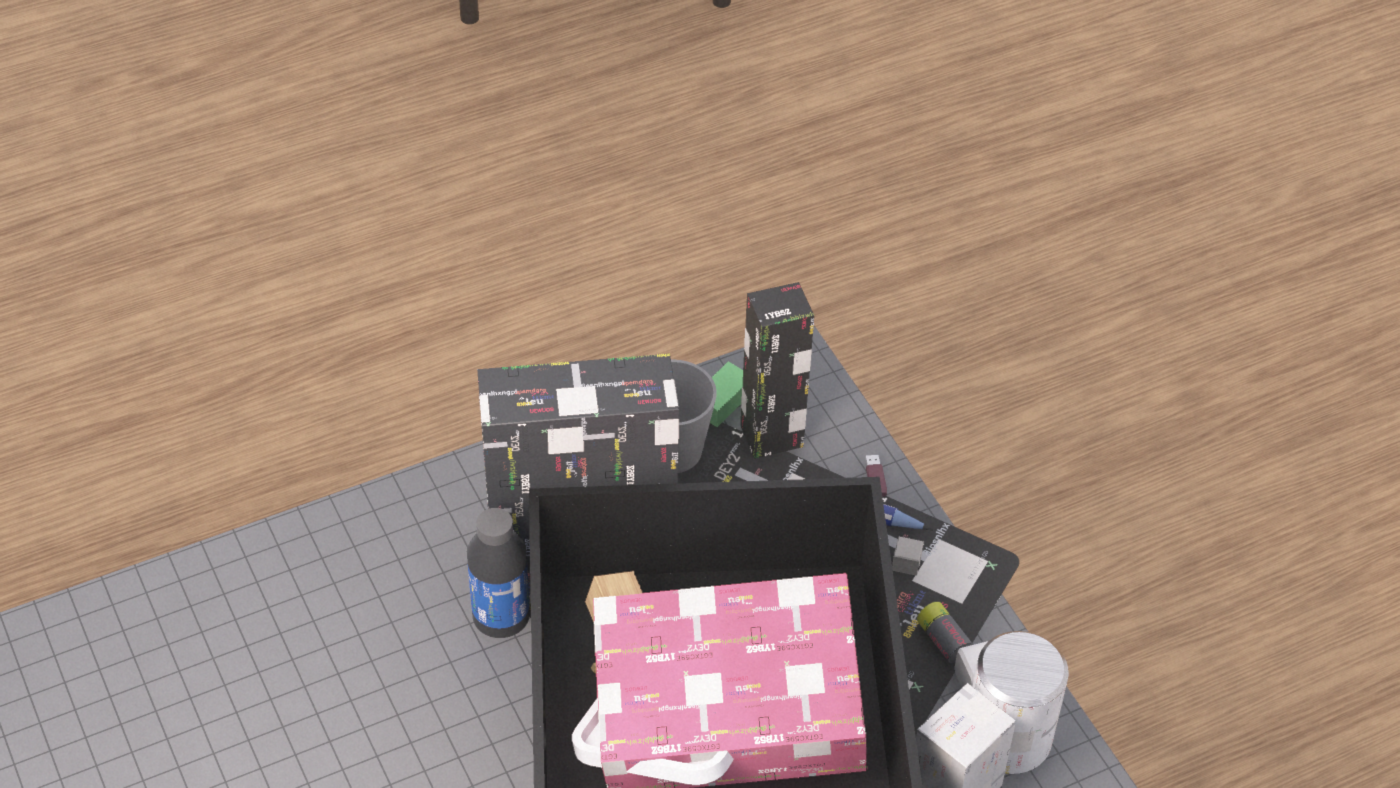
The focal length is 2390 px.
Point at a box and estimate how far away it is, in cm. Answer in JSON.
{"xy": [730, 681], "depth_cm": 191.8}
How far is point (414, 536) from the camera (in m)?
2.151
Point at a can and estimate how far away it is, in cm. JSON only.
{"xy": [1024, 692], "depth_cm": 192.4}
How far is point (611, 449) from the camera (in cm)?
201.2
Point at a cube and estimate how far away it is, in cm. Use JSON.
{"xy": [907, 556], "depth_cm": 211.8}
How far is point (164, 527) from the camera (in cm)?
295.1
